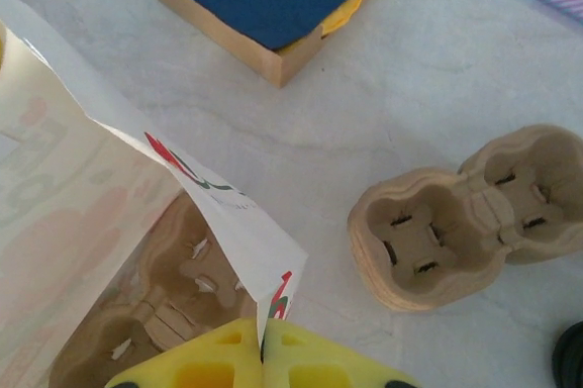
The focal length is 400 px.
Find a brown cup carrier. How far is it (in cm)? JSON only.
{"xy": [435, 233], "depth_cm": 35.4}
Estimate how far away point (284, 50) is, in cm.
42.1
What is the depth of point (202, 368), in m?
0.07
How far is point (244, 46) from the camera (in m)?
0.43
